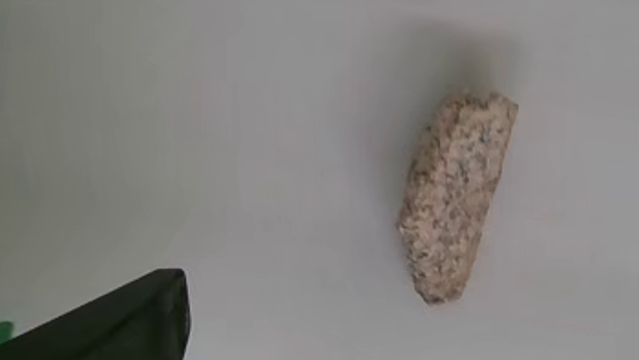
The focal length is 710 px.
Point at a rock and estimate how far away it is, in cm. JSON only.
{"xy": [455, 170], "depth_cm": 20.2}
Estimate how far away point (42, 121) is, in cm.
22.7
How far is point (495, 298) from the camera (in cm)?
24.4
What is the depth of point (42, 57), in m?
0.225
